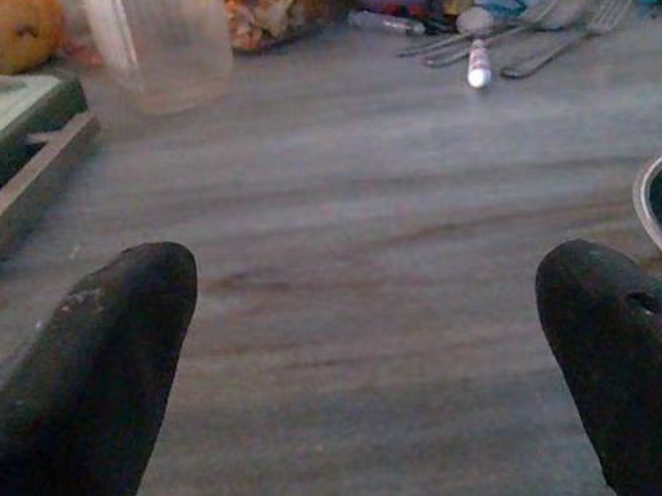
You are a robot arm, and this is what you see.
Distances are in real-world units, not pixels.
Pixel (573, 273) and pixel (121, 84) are 0.299 m apart.
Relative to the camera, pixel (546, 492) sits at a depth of 0.125 m.
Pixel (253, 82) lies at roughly 0.352 m from the camera.
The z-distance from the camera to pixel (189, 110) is 0.322 m.
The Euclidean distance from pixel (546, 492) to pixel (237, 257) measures 0.127 m.
